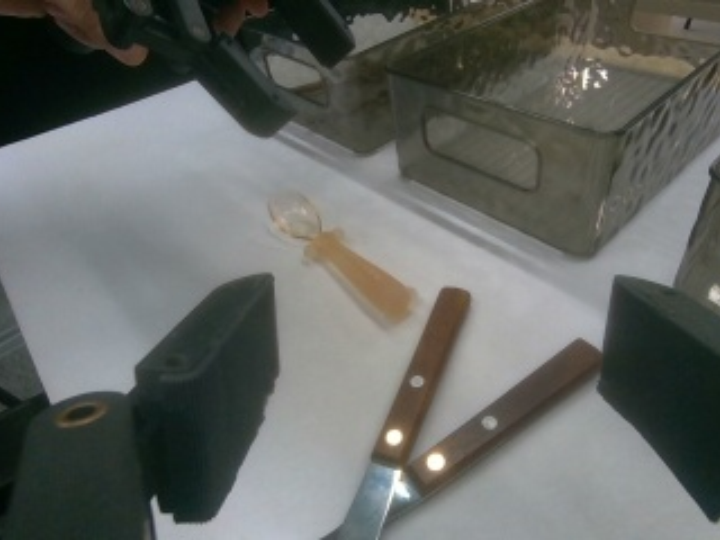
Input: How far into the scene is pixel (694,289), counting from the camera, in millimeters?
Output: 208 millimeters.
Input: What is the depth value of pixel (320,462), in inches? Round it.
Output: 8 inches.
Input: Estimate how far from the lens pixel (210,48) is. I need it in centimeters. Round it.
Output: 20 centimeters.
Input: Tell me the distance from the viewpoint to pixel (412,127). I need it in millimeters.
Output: 307 millimeters.
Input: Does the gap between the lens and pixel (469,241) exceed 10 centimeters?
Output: Yes.
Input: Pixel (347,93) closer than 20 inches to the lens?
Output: Yes.
